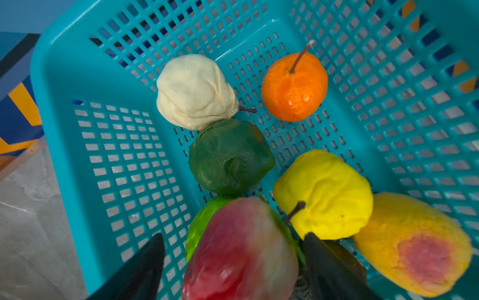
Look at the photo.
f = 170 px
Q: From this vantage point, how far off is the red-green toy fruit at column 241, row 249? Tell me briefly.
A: Somewhere near 8.0 cm.
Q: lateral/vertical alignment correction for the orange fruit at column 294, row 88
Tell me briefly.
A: Shift 5.1 cm right and 6.5 cm up.
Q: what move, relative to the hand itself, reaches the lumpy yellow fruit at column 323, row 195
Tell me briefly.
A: Approximately 6.2 cm right, 0.7 cm up and 3.0 cm forward.
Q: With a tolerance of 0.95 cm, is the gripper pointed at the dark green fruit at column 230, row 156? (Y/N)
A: N.
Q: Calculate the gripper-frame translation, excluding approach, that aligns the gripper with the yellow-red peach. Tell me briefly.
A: 11.9 cm right and 1.7 cm down, then it's aligned.
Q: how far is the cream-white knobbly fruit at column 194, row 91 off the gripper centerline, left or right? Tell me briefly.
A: 3.7 cm left, approximately.
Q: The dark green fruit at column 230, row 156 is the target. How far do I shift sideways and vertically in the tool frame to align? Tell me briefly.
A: It's 0.4 cm left and 2.3 cm up.
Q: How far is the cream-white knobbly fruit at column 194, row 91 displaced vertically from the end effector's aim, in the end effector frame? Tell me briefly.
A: You need 6.3 cm up.
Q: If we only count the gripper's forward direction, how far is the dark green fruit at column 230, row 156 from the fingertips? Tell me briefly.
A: That'd be 5.4 cm.
